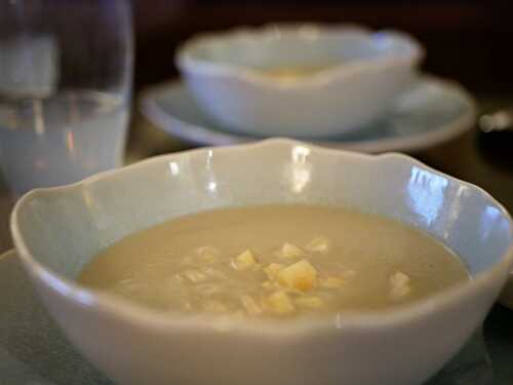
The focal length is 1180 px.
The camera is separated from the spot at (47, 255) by 17.4 inches.
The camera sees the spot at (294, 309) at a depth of 16.6 inches.
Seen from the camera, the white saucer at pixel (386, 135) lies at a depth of 25.9 inches.
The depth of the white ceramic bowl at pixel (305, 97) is 24.6 inches.
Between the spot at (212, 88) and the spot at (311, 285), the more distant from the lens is the spot at (212, 88).
